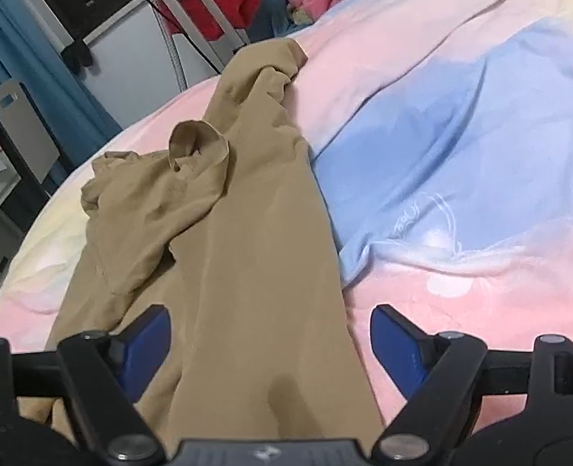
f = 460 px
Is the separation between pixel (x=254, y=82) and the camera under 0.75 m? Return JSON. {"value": true}
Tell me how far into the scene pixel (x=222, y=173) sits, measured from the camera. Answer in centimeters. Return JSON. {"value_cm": 39.6}
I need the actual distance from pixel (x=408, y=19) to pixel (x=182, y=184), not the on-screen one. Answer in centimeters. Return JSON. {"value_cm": 29.0}
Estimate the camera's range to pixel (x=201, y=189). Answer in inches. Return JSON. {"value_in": 15.9}
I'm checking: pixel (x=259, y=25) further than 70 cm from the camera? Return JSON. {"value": true}
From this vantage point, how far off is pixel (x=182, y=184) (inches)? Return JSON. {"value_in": 17.1}
